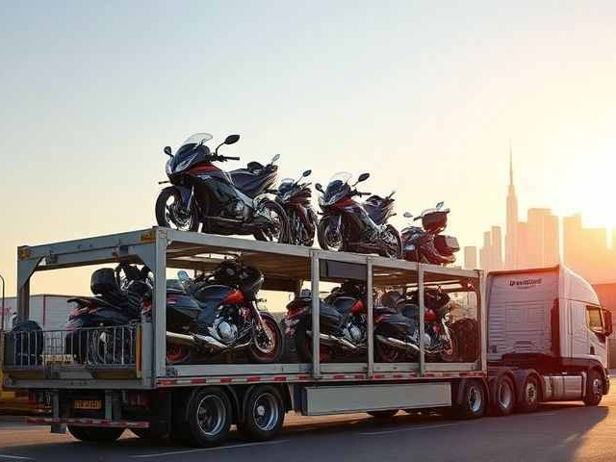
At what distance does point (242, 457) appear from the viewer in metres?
11.4

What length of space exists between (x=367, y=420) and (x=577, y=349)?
223 inches

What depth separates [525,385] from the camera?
19325 millimetres

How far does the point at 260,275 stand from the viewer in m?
13.8

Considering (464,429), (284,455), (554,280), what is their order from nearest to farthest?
(284,455)
(464,429)
(554,280)

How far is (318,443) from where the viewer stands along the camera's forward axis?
43.9 ft

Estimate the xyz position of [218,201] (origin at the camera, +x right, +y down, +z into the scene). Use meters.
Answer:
(-1.28, -0.42, 13.92)

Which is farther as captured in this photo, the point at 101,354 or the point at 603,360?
the point at 603,360

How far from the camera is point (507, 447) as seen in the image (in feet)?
41.2

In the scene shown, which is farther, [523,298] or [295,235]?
[523,298]

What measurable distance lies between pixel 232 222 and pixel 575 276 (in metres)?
9.97

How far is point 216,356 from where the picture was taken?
13128 mm

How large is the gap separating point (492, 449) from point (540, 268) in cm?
948

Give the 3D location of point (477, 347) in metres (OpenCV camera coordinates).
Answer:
(3.27, 2.25, 18.80)

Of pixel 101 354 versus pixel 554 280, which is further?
pixel 554 280

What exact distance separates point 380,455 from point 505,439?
267 cm

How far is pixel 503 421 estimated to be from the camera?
56.6 feet

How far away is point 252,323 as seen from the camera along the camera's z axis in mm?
13609

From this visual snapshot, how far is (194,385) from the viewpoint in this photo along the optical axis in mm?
12302

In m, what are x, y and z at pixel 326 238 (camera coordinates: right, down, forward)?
(0.32, 0.12, 16.80)

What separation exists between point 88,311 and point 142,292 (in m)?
0.78

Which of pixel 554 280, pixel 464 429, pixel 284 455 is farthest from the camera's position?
pixel 554 280

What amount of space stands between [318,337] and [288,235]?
75.5 inches
